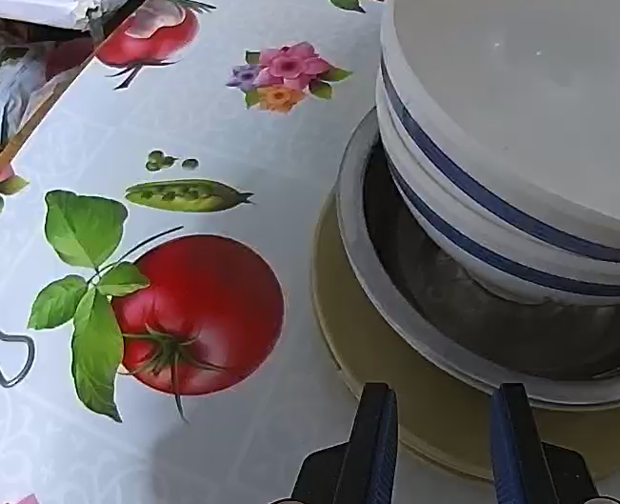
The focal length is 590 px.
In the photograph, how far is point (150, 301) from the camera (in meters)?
0.220

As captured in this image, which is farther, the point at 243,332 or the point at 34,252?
the point at 34,252

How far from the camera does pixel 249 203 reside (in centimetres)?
24.4

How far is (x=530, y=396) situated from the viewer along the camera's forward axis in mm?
132

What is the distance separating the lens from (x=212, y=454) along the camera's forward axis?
18.6cm

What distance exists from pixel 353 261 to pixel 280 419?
6.9cm

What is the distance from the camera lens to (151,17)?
0.320 m

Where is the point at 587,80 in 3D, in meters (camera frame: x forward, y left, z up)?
(0.138, -0.072, 0.046)

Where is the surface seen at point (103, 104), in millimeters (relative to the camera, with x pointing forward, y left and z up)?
(282, 108, 74)

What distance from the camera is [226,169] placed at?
0.837ft

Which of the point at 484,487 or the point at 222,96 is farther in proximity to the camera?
the point at 222,96

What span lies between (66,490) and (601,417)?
0.177 m

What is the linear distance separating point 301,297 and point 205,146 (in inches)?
3.57

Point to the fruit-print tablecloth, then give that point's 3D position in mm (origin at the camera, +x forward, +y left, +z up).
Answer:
(137, 442), at (189, 62, -64)

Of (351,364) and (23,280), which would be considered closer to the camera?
(351,364)

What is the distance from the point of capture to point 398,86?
0.393ft

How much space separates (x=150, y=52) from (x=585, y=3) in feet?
0.765

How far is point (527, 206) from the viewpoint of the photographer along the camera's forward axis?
0.352 ft
